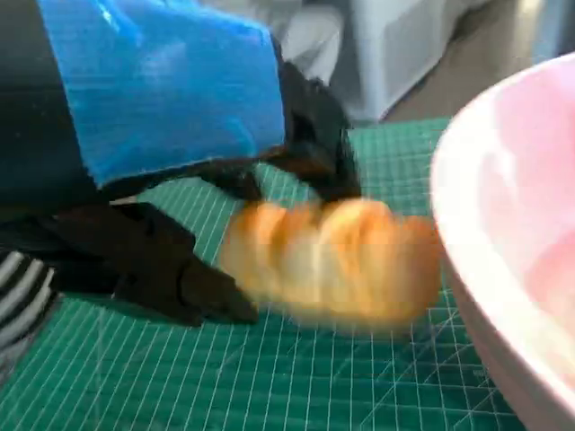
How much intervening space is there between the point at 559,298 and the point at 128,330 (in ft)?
0.761

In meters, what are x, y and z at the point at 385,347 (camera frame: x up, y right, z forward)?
(-0.064, 0.049, 0.172)

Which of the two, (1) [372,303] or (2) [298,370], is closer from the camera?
(1) [372,303]

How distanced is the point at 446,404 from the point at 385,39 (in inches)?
59.85

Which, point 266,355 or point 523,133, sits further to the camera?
point 266,355

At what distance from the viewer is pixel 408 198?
24.5 cm

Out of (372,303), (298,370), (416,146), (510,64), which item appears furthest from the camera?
(510,64)

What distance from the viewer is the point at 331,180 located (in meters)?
0.121

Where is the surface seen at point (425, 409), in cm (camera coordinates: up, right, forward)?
(-8.2, 5.9, 14.9)

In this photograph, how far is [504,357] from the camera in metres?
0.072

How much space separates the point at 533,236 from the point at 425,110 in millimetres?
1476

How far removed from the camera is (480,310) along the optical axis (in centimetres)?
7.4

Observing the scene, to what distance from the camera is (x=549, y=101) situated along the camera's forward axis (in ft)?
0.469

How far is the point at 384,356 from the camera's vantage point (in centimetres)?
17.0

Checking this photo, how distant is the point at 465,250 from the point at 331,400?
108 millimetres

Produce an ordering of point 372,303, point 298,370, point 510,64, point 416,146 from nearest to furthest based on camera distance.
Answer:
point 372,303 → point 298,370 → point 416,146 → point 510,64

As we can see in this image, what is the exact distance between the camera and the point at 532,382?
6.4 centimetres

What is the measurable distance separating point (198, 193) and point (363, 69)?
131.7 centimetres

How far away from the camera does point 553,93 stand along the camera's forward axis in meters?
0.141

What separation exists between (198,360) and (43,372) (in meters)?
0.100

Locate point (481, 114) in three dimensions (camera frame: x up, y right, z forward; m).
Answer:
(0.039, 0.074, 0.133)

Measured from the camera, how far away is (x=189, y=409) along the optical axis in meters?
0.173

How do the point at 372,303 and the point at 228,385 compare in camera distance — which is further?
the point at 228,385
